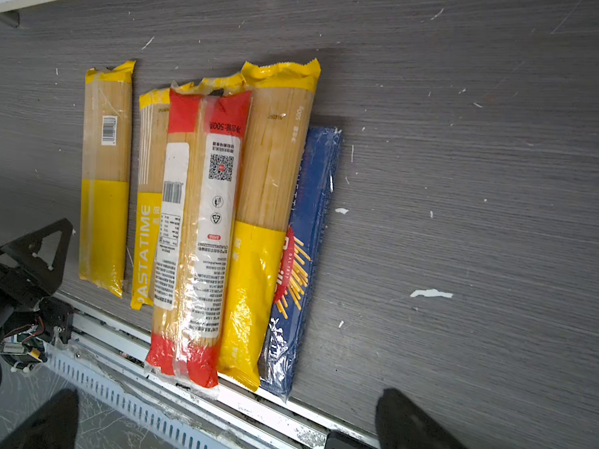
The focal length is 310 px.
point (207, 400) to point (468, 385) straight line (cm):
29
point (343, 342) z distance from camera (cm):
35
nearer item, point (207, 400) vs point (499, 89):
point (499, 89)
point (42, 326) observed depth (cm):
44
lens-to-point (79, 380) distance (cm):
43
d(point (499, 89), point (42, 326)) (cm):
67
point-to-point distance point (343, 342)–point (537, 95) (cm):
27
